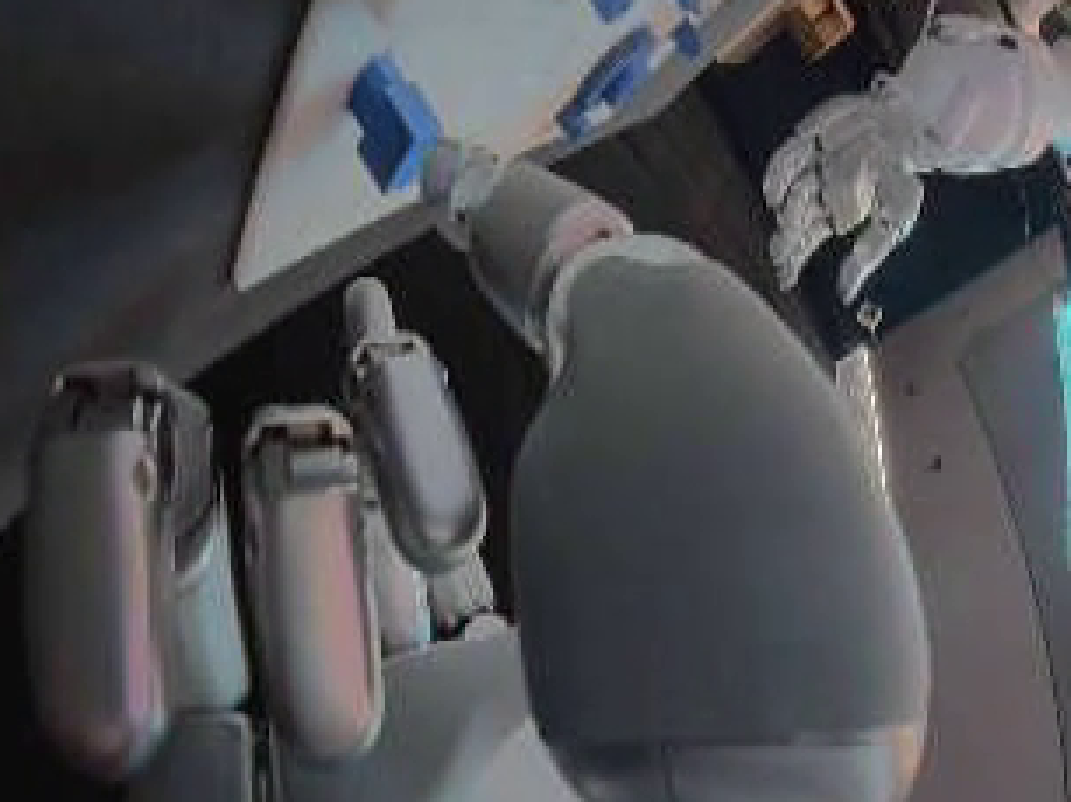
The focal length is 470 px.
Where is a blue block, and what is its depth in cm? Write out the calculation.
Pixel: (397, 124)
Edge pixels: (362, 136), (428, 103)
Apparent span = √((428 - 362)² + (136 - 103)²) = 74 px
Real span ≈ 2.0 cm
Depth = focal length × real span / apparent span = 470 × 2.0 / 74 = 12.7 cm
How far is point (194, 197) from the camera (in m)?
0.111
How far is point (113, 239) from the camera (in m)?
0.095
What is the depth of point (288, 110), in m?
0.107
